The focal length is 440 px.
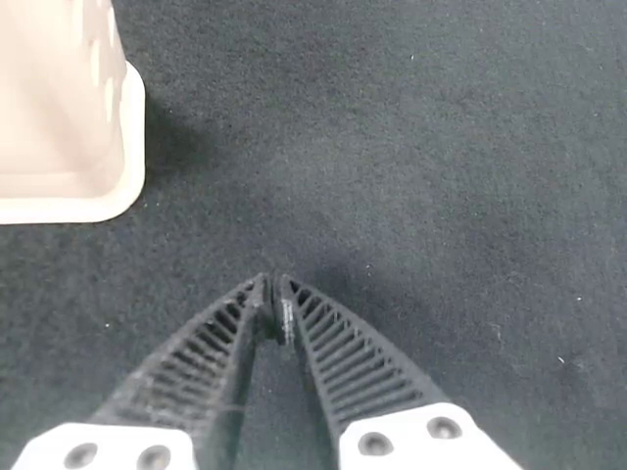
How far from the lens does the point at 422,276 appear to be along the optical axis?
0.577ft

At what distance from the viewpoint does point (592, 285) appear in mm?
189

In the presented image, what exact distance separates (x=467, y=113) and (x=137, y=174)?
14.6cm

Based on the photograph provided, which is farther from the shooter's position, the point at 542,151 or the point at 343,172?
the point at 542,151

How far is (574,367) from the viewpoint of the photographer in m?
0.18

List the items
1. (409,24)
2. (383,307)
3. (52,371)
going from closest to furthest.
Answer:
(52,371)
(383,307)
(409,24)

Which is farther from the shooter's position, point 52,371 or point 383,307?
point 383,307

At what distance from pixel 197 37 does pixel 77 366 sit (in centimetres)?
13.8

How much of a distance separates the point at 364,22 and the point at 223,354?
0.17 m

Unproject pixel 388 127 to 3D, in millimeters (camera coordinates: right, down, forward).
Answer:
(35, -44, 195)

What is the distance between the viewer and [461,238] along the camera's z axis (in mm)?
184

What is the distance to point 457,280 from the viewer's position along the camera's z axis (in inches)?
7.00

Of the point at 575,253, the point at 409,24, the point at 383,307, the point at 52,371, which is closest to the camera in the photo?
the point at 52,371

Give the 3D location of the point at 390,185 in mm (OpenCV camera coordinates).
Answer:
(35, -18, 186)

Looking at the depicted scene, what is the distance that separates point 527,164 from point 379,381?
0.15 metres

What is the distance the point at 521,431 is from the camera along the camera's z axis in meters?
0.16

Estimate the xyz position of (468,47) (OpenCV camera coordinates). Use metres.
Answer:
(0.079, -0.088, 0.219)

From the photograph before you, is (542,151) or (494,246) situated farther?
(542,151)

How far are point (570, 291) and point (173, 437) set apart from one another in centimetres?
17.2

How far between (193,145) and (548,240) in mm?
154

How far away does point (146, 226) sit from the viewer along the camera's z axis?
0.530ft

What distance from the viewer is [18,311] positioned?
0.477 ft

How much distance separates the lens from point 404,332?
0.548ft
